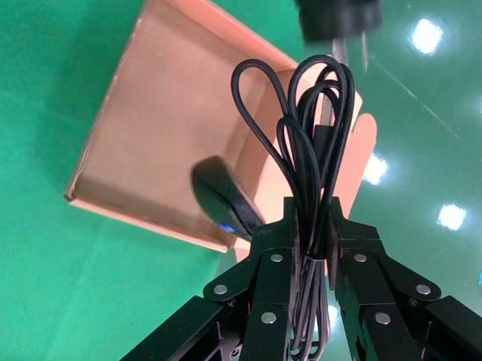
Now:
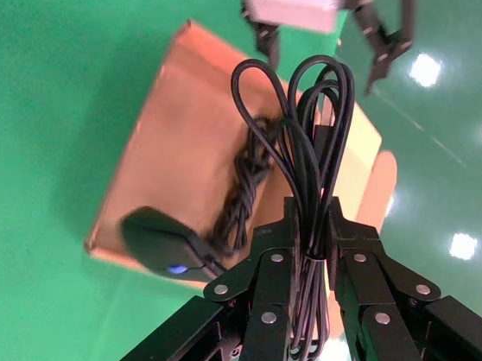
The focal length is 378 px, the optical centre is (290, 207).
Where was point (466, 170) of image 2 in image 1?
[455, 139]
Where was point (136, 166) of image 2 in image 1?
[116, 119]
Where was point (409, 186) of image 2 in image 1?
[396, 153]
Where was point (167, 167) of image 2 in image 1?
[147, 121]
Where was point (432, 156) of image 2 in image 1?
[421, 124]
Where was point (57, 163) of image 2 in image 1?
[34, 112]
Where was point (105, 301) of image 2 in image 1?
[85, 252]
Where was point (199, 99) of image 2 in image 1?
[181, 53]
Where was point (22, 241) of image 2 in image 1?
out of view
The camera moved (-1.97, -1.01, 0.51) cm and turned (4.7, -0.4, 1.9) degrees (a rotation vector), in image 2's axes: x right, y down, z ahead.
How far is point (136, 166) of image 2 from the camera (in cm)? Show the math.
Same point in image 1: (116, 119)
Lens distortion: small
With the camera's turn undone = (116, 119) rotated by (-4.7, 0.4, -1.9) degrees = (119, 157)
Disparity in x = 119 - 136 = -17 px
Pixels from centre = 119 - 290 = -171 px
Depth = (focal length · move right - pixels from centre · move ahead) / disparity = (378 · (-1.97) - (-171) · 0.51) / (-17) = (-744.66 - (-87.21)) / (-17) = -657.45 / (-17) = 38.7 cm
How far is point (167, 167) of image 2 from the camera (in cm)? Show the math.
Same point in image 1: (147, 121)
Lens distortion: small
With the camera's turn undone = (147, 121) rotated by (-4.7, 0.4, -1.9) degrees = (150, 158)
Disparity in x = 150 - 167 = -17 px
Pixels from centre = 150 - 290 = -140 px
Depth = (focal length · move right - pixels from centre · move ahead) / disparity = (378 · (-1.97) - (-140) · 0.51) / (-17) = (-744.66 - (-71.4)) / (-17) = -673.26 / (-17) = 39.6 cm
